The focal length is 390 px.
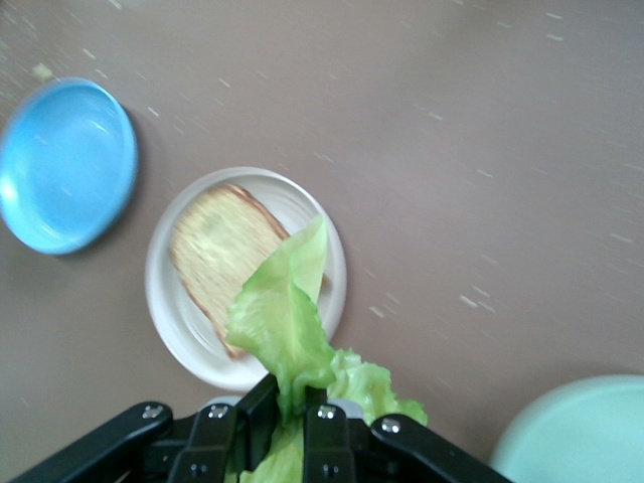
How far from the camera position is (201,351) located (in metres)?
0.37

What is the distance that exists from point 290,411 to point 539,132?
29.8 centimetres

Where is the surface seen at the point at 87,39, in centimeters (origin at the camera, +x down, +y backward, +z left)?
(-25.8, -48.9, 30.1)

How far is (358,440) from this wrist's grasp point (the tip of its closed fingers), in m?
0.06

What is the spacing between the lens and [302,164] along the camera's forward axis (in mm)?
378

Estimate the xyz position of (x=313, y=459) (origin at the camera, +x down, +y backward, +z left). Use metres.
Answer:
(0.050, -0.090, 0.003)

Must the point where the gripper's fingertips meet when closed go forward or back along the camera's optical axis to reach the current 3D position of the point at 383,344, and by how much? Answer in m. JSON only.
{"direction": "forward", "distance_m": 0.170}

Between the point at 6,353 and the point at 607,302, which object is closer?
the point at 607,302

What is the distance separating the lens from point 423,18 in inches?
14.13

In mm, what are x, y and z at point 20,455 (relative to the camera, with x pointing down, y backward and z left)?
(240, -438, 344)

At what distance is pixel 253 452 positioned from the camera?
95mm

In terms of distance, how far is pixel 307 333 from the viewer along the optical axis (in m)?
0.15

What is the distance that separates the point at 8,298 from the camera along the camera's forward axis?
0.48m

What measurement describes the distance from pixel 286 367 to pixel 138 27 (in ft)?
1.60

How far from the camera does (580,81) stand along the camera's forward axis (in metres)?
0.31

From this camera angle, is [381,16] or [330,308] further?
[381,16]

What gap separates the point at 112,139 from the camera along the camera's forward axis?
1.476ft

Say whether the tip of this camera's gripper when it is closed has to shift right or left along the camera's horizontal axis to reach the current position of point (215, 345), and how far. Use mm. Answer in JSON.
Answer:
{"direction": "left", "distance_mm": 91}

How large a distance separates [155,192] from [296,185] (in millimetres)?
179

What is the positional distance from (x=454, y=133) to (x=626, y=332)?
7.92 inches

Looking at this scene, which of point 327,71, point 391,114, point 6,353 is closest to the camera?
point 391,114

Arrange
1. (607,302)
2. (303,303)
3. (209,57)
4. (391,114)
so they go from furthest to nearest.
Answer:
(209,57)
(391,114)
(607,302)
(303,303)

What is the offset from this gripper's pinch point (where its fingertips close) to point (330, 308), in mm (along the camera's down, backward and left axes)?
(-4, -169, -16)

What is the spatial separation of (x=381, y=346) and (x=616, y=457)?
0.18 m

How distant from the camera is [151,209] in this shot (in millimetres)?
425

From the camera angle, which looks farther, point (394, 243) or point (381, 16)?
point (381, 16)

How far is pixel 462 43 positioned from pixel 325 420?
0.35 m
